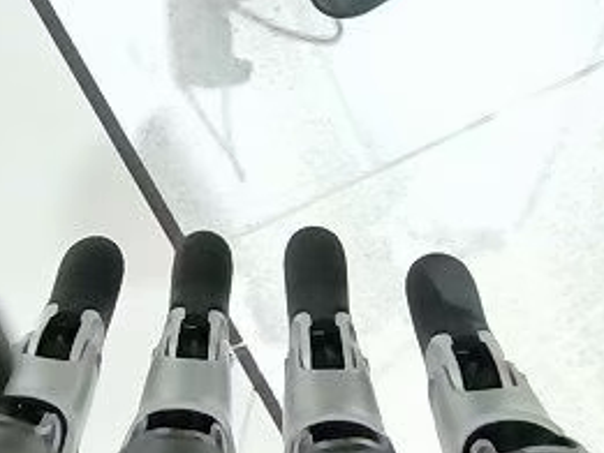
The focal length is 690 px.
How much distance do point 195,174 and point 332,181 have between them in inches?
4.48

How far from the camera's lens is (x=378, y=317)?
0.60m

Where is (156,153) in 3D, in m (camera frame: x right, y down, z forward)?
(-0.124, -0.062, 0.577)

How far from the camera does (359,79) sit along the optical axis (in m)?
0.55

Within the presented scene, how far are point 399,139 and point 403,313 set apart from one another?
14.5 cm

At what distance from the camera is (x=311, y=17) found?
545 millimetres

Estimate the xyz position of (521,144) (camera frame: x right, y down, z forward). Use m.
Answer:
(0.164, -0.061, 0.558)

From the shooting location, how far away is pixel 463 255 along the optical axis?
58.0 centimetres

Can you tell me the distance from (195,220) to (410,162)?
18.3cm

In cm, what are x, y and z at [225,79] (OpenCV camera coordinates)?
(-6.2, -11.9, 55.9)

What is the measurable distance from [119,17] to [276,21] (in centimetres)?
12.8

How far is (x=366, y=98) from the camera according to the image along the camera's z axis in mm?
557

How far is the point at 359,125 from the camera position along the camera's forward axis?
0.56m

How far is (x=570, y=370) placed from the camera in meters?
0.59

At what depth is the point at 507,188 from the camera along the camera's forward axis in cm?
56.6

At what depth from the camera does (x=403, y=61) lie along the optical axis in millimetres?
549

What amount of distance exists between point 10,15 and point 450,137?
0.34 m
